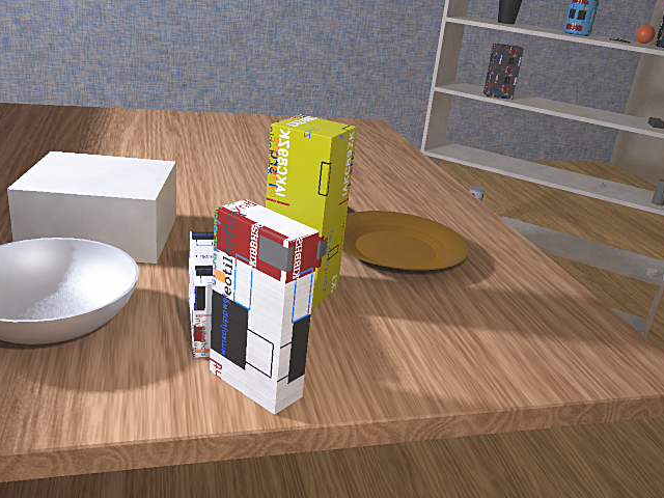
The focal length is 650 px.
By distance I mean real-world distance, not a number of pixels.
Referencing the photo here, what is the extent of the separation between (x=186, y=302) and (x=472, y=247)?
43.6cm

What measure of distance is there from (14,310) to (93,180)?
20.3 cm

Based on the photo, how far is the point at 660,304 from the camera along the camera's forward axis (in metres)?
2.526

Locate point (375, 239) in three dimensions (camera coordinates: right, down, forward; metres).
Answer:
(0.062, -0.014, 0.932)

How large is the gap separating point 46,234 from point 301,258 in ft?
1.342

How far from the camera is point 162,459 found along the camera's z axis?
21.11 inches

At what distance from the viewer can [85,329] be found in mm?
607

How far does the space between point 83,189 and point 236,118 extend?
2.460 ft

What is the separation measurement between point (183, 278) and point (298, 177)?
197 millimetres

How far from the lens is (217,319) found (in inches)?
23.07

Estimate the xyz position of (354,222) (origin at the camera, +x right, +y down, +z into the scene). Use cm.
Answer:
(3.3, -3.9, 95.4)

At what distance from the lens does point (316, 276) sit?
2.383 feet

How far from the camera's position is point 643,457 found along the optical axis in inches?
66.89

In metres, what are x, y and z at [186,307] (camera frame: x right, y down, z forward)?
(-0.160, 0.064, 0.717)

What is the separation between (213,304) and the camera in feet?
1.917

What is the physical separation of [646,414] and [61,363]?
57.9cm

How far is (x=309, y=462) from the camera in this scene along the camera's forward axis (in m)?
1.560

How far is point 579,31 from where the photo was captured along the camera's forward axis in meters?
2.075
